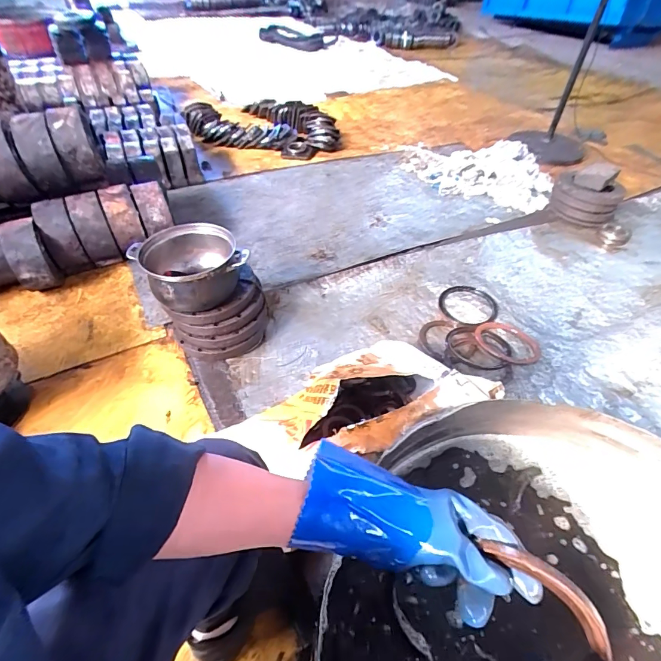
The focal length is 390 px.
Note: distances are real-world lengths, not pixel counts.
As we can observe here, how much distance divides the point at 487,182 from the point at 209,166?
1.47 metres

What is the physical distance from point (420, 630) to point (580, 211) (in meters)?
1.36

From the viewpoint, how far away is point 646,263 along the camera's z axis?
1.26 m

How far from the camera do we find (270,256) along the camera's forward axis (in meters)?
1.42

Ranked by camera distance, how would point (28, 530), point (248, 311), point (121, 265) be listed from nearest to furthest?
point (28, 530)
point (248, 311)
point (121, 265)

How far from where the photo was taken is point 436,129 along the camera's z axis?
176.8cm

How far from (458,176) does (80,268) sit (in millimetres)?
1401

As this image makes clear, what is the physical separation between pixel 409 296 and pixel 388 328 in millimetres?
152

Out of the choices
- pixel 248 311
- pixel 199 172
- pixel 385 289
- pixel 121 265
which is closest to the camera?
pixel 248 311

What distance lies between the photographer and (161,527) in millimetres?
308

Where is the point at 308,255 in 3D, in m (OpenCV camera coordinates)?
(-0.079, -0.266, 1.396)

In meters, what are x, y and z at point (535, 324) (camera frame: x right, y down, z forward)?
(0.581, -0.018, 1.116)

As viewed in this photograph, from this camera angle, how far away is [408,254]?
4.135ft

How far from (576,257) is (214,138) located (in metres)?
2.27

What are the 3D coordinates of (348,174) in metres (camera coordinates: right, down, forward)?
(0.081, -0.691, 1.750)

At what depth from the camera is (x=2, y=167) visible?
113.8cm

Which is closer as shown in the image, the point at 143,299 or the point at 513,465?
the point at 513,465

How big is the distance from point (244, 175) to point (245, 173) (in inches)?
1.41

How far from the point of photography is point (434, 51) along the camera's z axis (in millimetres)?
2274

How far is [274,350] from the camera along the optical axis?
1048 mm

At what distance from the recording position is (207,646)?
0.60 meters

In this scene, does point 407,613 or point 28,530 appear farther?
point 407,613

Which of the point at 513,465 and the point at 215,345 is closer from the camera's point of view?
the point at 513,465
